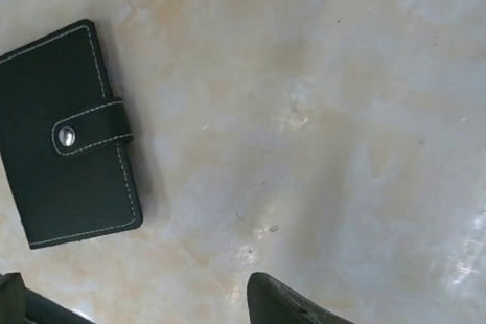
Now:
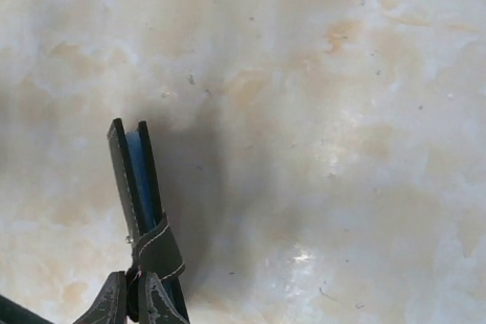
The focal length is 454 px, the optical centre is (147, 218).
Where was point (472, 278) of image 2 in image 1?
[380, 198]
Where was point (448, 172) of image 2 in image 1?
[362, 90]
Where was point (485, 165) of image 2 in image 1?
[396, 82]
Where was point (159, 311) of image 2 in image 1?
on the gripper
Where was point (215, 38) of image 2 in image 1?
out of view
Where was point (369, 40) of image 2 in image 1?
out of view
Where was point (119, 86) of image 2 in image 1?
out of view
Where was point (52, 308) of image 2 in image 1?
out of view
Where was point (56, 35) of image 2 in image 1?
out of view
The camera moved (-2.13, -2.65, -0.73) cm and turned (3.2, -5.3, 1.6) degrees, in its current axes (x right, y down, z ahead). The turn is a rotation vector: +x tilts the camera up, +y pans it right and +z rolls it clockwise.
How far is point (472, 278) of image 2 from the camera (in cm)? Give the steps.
Same point in image 1: (380, 198)
Lens distortion: too large to triangulate
Depth by eye ≈ 18.8 cm
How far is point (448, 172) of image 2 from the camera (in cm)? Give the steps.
Same point in image 1: (362, 90)
Lens distortion: small
With the camera's turn undone = (362, 90) rotated by (-3.2, 5.3, -1.6) degrees = (409, 105)
Parallax in y = 105 - 172 = -67 px
Pixels from centre = 105 - 218 = -113 px
Depth = (focal length · move down - pixels from centre · move ahead) / parallax = (454 · (-2.65) - (-113) · (-0.73)) / (-67) = (-1203.1 - 82.49) / (-67) = -1285.59 / (-67) = 19.2 cm
